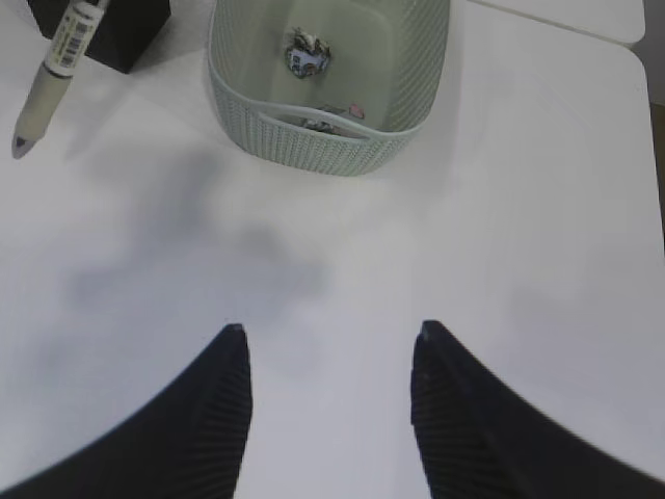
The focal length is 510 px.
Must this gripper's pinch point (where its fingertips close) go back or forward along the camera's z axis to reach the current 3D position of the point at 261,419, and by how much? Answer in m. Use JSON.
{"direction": "forward", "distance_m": 0.207}

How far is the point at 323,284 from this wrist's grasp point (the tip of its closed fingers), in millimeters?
247

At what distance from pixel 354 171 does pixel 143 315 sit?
0.18 metres

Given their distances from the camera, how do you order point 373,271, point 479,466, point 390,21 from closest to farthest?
point 479,466
point 373,271
point 390,21

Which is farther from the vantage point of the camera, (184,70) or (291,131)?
(184,70)

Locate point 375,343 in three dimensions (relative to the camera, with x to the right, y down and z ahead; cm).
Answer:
(2.9, 8.0, 35.9)

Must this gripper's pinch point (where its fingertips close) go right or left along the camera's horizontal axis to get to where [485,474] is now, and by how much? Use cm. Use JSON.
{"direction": "right", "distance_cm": 2.3}

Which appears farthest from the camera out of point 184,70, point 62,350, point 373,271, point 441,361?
point 184,70

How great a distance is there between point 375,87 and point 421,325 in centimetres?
20.4

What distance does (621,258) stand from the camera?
423mm

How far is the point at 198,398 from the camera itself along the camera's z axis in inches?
3.32

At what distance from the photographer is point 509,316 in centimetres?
38.6

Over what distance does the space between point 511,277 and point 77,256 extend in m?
0.32

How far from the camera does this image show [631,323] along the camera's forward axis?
0.40 metres

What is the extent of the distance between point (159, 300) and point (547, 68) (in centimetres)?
40.0

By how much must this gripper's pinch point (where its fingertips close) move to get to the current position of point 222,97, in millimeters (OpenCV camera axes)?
(-68, -108, 198)

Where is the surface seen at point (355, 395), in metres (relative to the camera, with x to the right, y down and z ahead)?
(0.015, 0.112, 0.344)

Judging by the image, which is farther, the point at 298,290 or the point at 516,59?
the point at 516,59

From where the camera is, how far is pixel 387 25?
459mm

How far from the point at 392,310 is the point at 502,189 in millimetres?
145

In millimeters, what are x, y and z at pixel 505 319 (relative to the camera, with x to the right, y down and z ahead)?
(128, 67, 384)

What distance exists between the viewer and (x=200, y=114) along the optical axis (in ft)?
1.30

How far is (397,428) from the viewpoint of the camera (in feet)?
1.12

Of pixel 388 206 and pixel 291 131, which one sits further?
pixel 388 206

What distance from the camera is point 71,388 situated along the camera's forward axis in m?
0.32

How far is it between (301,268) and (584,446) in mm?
303

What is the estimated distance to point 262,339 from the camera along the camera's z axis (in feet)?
1.14
